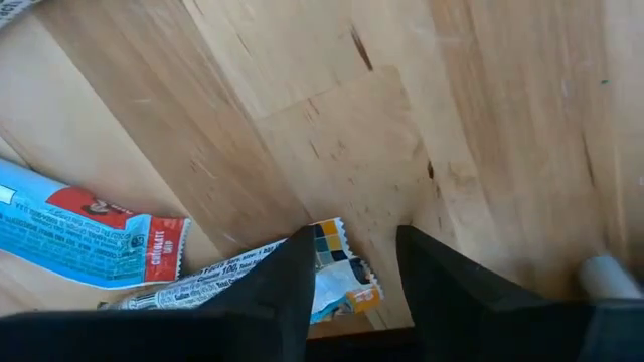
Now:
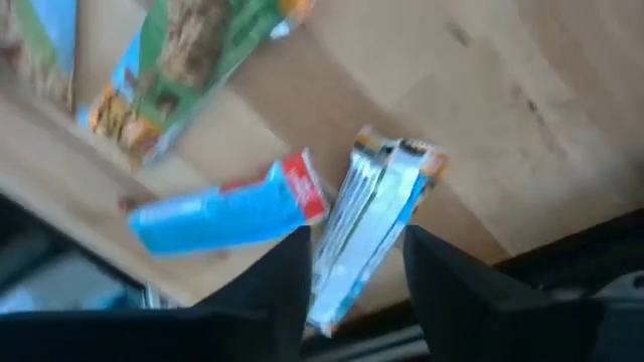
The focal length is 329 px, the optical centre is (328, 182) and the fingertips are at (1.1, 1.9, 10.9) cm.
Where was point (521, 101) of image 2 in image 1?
[421, 160]
